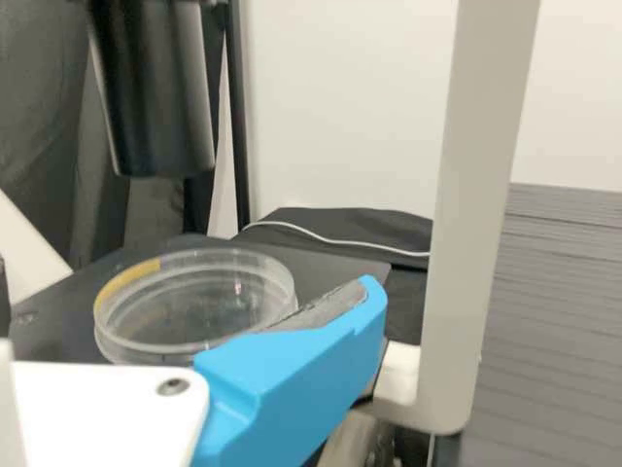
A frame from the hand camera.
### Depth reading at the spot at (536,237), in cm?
46.8 cm.

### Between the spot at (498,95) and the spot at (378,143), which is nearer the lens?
The spot at (498,95).

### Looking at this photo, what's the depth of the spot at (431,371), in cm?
17.7 cm.

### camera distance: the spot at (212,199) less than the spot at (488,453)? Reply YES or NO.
NO.

